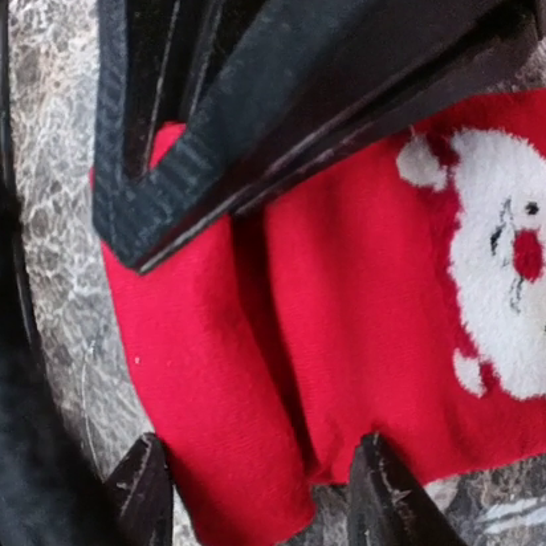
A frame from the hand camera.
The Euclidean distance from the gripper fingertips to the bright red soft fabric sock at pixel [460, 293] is 5 centimeters.
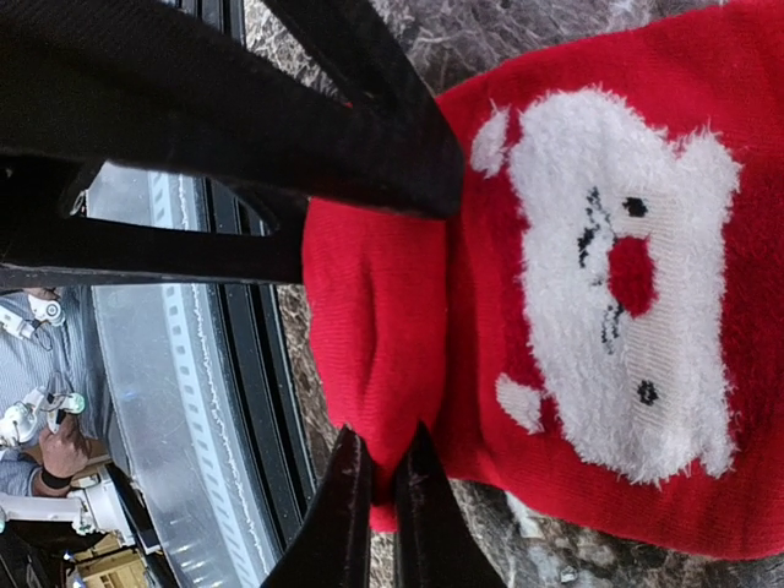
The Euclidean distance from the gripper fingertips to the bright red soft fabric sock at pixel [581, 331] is 4 centimeters.
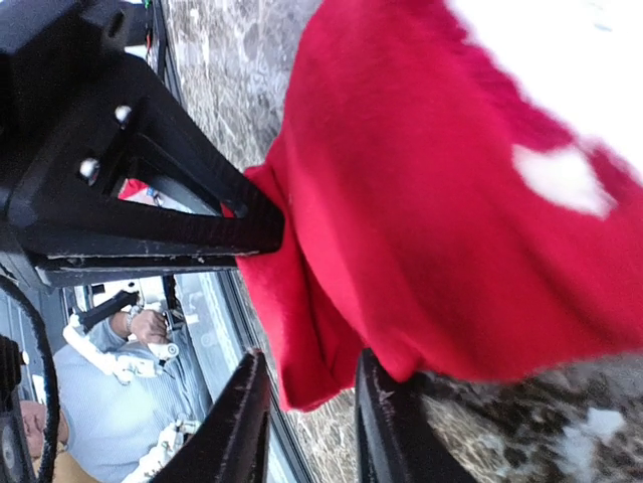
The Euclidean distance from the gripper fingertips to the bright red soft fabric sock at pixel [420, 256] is 4 centimeters.
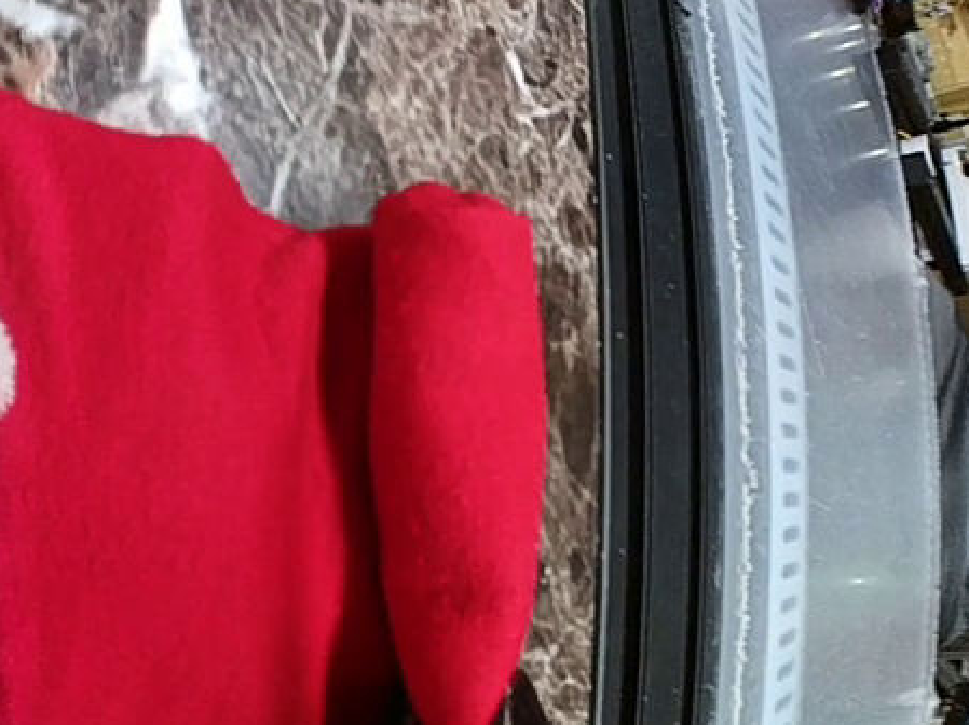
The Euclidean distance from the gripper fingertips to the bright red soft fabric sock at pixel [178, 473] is 5 centimeters.
